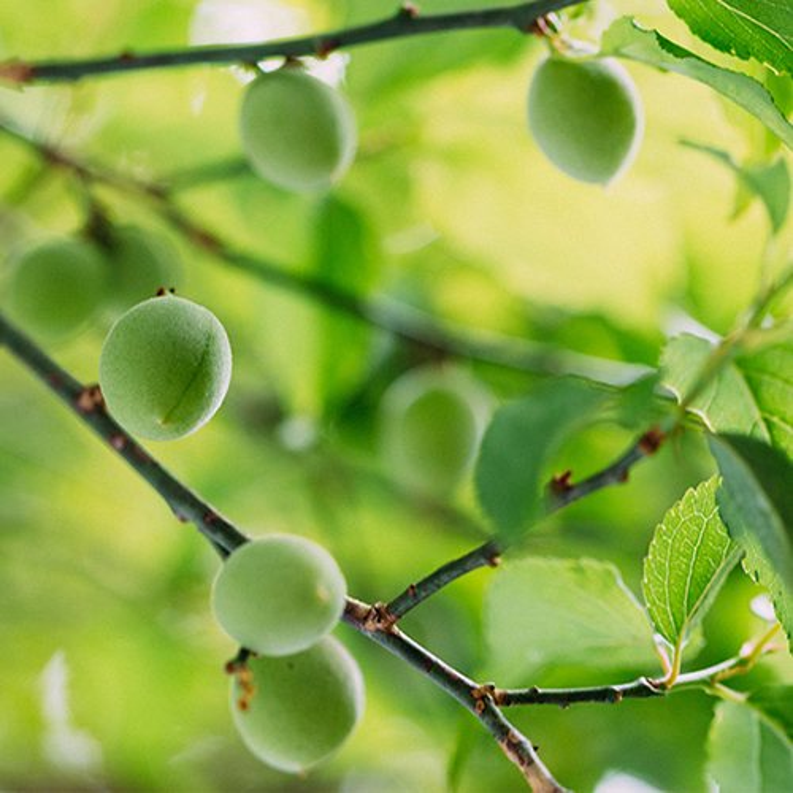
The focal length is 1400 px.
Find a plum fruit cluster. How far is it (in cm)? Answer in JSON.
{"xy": [289, 652], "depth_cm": 29.1}
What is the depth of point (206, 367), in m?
0.281
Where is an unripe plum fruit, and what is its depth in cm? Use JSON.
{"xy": [165, 368], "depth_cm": 27.8}
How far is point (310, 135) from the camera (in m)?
0.359
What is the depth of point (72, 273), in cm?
40.6
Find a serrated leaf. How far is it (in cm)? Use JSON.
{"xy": [687, 563], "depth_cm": 29.9}
